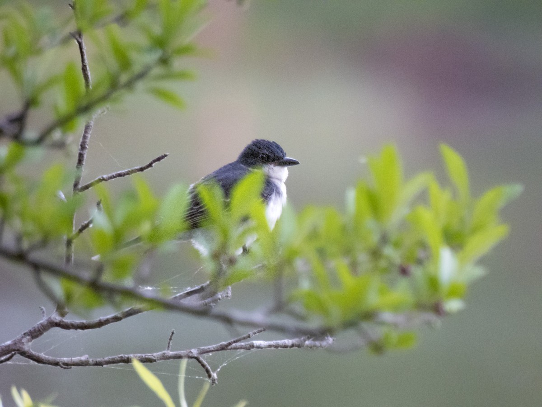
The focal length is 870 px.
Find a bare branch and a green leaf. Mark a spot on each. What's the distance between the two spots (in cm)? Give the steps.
Bare branch: pixel (81, 144), depth: about 69.2 cm
Green leaf: pixel (386, 181), depth: about 49.4 cm
Offset across the image: about 21.8 cm
Depth offset = 69.2 - 49.4 = 19.8 cm
Total distance = sqrt(offset across the image^2 + depth offset^2) = sqrt(21.8^2 + 19.8^2) = 29.4 cm
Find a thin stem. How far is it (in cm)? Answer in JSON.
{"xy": [121, 173], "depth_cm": 69.3}
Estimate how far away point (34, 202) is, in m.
0.485
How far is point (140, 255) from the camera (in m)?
0.495
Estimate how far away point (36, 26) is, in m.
0.551
